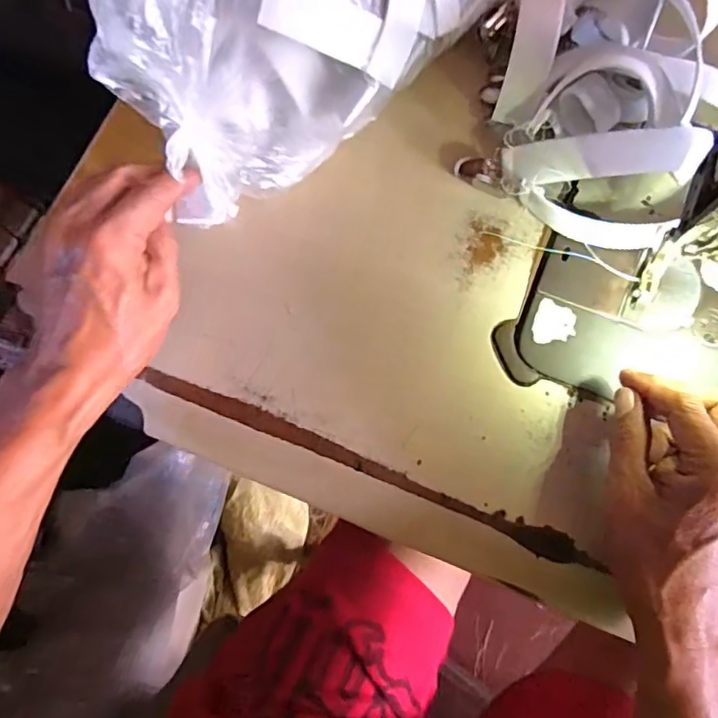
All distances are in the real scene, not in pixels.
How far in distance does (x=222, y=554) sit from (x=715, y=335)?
33.04 inches

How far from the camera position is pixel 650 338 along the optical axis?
34.4cm

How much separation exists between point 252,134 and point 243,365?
0.137 m

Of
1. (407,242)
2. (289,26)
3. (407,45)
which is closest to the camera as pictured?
(289,26)

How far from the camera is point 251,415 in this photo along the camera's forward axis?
13.76 inches

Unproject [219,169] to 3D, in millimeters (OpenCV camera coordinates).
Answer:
(-78, -108, 348)

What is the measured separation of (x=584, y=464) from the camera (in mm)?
316

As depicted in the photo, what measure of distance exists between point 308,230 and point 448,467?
0.565ft

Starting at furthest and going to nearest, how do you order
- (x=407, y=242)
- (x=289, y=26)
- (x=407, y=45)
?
(x=407, y=242)
(x=407, y=45)
(x=289, y=26)

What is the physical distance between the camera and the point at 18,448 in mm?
305

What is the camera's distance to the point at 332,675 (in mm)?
407

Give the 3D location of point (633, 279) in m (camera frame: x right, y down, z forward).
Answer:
(0.177, -0.050, 0.352)

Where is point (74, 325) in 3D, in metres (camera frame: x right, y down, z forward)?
(-0.139, -0.015, 0.303)

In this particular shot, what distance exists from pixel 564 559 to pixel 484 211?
0.740 ft

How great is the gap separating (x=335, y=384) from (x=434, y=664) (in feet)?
0.873

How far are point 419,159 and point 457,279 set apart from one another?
8.4 centimetres

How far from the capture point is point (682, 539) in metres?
0.247

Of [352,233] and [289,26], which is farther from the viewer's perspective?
[352,233]

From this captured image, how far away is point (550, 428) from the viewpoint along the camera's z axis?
1.085 feet

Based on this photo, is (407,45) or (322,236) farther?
(322,236)

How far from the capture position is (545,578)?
1.038ft

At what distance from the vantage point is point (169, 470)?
0.715m

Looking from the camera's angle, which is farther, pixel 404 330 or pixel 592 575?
pixel 404 330
